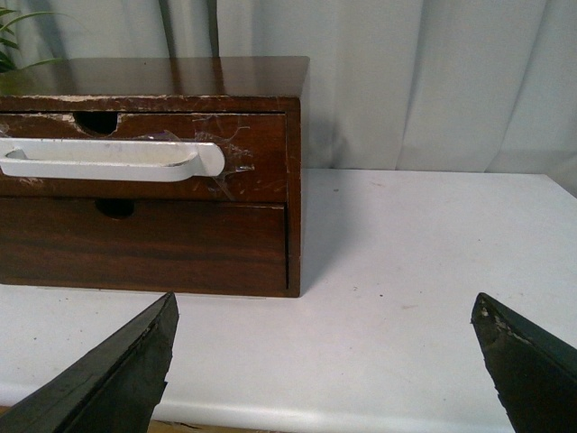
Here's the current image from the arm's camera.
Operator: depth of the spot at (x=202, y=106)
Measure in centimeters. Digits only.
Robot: 28.4
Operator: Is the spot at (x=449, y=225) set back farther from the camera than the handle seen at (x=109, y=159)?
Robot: Yes
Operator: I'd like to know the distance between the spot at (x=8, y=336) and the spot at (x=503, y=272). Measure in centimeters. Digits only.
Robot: 53.7
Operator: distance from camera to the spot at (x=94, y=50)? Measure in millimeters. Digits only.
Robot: 584
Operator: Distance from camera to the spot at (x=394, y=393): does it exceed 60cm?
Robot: No
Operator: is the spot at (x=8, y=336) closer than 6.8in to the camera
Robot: No
